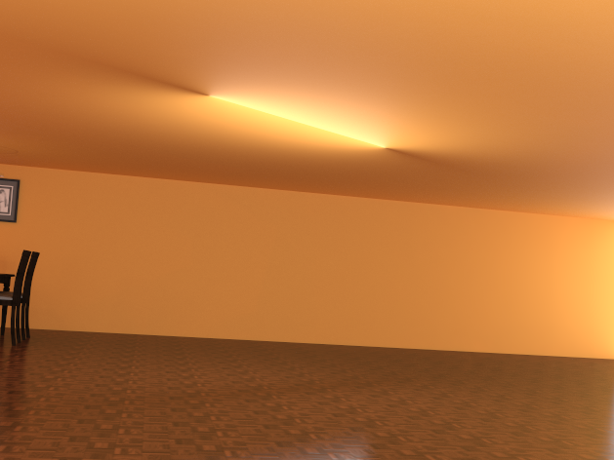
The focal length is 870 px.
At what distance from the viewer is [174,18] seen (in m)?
3.51

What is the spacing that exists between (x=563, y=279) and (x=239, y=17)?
7902mm

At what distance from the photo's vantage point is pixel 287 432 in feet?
13.1

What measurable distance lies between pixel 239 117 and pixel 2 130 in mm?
2363

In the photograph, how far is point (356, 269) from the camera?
32.7ft

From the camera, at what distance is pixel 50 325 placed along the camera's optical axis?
30.7 ft

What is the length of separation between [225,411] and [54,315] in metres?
5.38

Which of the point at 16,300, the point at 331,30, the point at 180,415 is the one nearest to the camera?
the point at 331,30

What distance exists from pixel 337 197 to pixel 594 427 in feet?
18.4

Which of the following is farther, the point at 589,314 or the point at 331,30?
the point at 589,314

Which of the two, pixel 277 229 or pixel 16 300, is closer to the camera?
pixel 16 300

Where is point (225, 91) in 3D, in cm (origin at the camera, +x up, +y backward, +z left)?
(76, -481, 44)

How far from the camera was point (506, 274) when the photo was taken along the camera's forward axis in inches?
405

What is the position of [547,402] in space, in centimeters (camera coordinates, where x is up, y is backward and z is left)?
(-116, -573, -162)

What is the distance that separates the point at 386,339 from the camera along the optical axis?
32.8 ft

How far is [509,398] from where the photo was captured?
5812mm

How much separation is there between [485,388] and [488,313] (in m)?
4.00

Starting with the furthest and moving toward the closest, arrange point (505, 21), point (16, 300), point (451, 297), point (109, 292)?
point (451, 297), point (109, 292), point (16, 300), point (505, 21)

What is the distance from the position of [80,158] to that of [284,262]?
2.61m

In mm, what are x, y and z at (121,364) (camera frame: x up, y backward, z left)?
(-984, -6372, 1345)

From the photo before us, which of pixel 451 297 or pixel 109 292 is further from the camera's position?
pixel 451 297

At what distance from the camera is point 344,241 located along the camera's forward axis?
9951 millimetres

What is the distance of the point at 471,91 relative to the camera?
14.2ft
